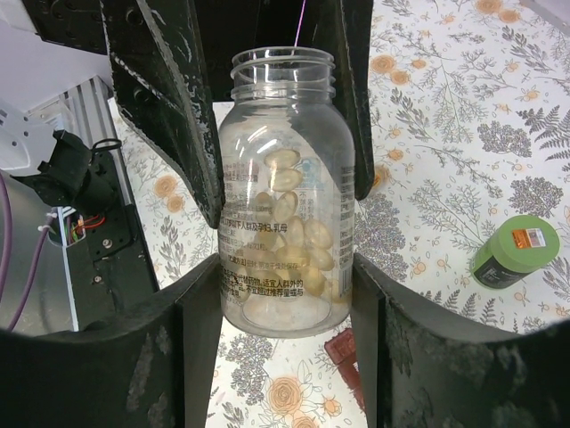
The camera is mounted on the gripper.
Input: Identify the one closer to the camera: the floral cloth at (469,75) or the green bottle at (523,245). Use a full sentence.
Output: Depth-wise, of the floral cloth at (469,75) and the green bottle at (523,245), the nearer is the green bottle.
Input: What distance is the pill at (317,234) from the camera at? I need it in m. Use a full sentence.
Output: The camera is separated from the pill at (317,234) by 0.111 m.
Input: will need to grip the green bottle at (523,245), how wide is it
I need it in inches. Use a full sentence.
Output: The real width of the green bottle at (523,245) is roughly 2.0 in.
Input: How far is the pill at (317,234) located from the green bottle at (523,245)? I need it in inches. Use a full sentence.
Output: The straight-line distance between the pill at (317,234) and the green bottle at (523,245) is 11.4 in.
